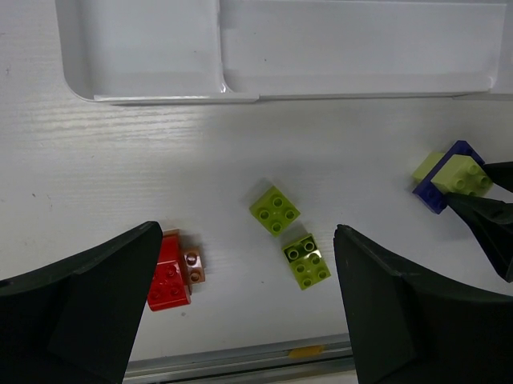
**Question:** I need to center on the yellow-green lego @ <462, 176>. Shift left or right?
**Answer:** Aligning the TCP with the yellow-green lego @ <462, 176> requires a shift to the right.

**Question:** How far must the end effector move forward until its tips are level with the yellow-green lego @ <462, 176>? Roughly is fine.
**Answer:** Along the tool axis, the yellow-green lego @ <462, 176> sits beyond the tool tip by 4 in.

